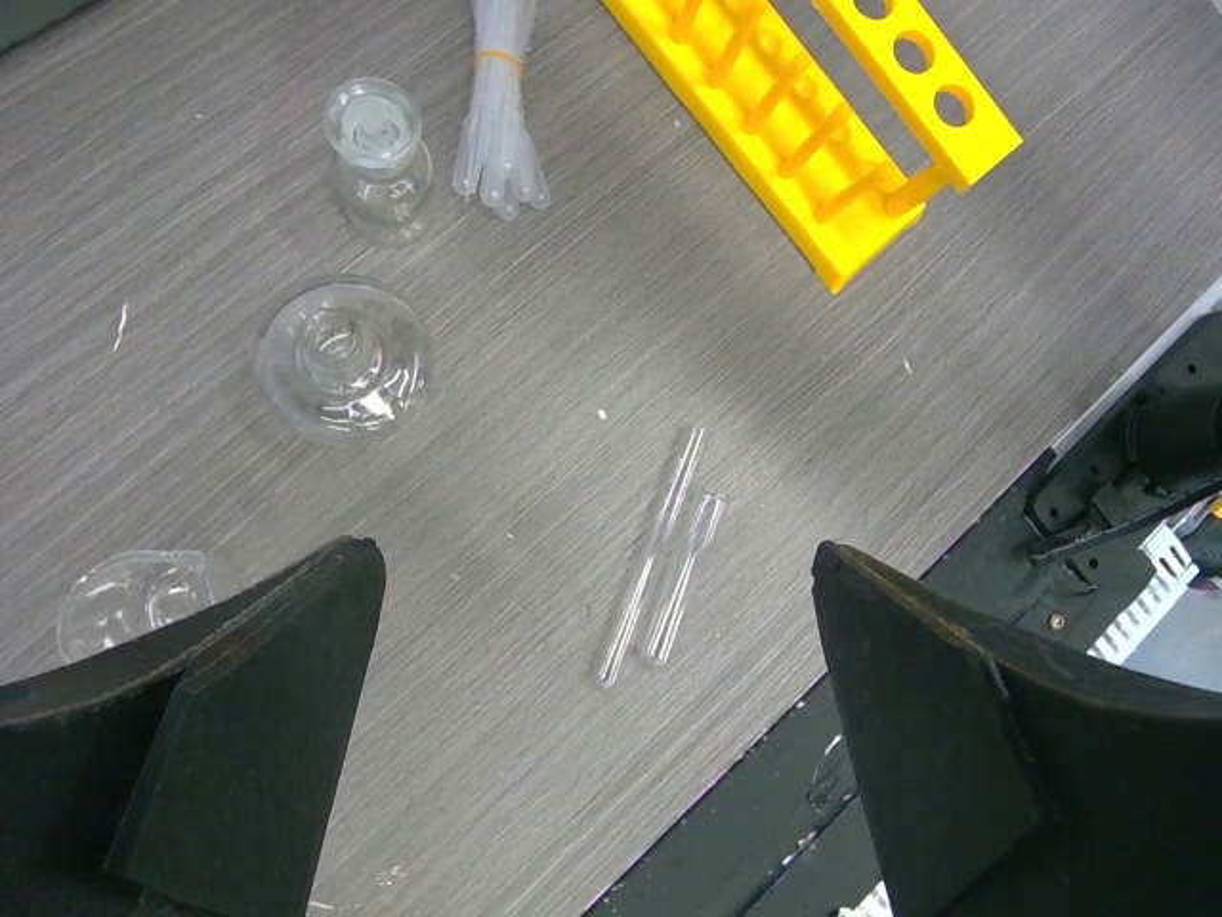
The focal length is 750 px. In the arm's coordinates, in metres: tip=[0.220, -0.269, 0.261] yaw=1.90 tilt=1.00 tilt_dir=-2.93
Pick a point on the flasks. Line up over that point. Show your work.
Flasks: at (344, 360)
Going straight down, the gripper lands at: (512, 552)
Offset right in the picture ≈ -0.076 m
Offset up in the picture ≈ 0.080 m
Picture right, in the arm's axes = (cos(yaw), sin(yaw)) = (cos(1.90), sin(1.90)) = (-0.323, 0.946)
Picture up, in the arm's axes = (-sin(yaw), cos(yaw)) = (-0.946, -0.323)
Move = offset right * picture right + offset up * picture up = -0.076 * (-0.323, 0.946) + 0.080 * (-0.946, -0.323) = (-0.051, -0.098) m
Target = tip + move = (0.220, -0.269) + (-0.051, -0.098) = (0.169, -0.367) m
Distance to move = sqrt((-0.051)^2 + (-0.098)^2) = 0.110 m
Already lined up (within 0.02 m)? 0.110 >= 0.02, so no
